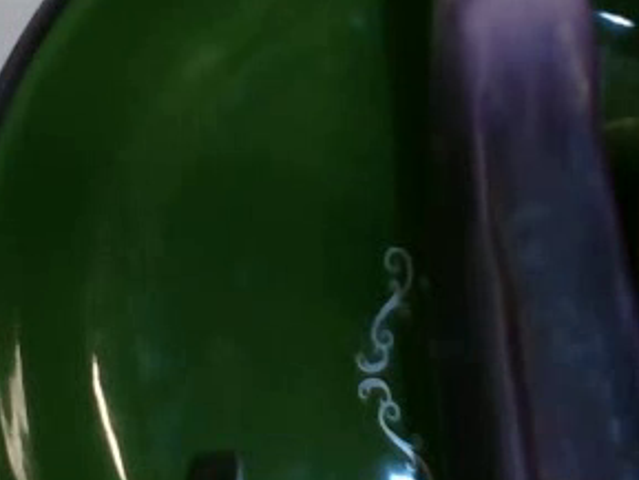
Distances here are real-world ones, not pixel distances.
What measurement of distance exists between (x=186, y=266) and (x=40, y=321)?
0.035 m

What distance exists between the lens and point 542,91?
25.7 cm

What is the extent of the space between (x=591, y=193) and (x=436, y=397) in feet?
0.170

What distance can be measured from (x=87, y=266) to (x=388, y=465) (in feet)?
0.237

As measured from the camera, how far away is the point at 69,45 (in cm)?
25.7

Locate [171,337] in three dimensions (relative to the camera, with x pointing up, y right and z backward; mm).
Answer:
(-20, -30, -268)

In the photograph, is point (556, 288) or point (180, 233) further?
point (180, 233)

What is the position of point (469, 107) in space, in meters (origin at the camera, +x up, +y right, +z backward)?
(0.026, 0.029, -0.259)

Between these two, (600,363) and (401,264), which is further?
(401,264)

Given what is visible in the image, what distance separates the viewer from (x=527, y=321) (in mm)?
242

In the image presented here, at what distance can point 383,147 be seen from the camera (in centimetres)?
28.9

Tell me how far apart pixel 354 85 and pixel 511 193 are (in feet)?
0.183

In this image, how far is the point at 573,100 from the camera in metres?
0.257

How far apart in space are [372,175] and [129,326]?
0.203 ft

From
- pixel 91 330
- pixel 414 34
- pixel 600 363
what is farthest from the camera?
pixel 414 34

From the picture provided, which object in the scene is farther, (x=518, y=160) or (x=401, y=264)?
(x=401, y=264)

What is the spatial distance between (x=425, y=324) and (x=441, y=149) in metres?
0.038

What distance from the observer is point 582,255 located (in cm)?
24.7

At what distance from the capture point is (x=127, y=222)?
0.271 meters

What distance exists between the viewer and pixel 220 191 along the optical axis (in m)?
0.279

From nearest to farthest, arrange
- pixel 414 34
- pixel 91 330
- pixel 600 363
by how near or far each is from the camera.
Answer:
pixel 600 363
pixel 91 330
pixel 414 34

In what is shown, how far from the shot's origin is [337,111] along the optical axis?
0.289 m

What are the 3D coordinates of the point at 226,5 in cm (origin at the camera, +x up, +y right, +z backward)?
(5.0, -2.0, -28.4)
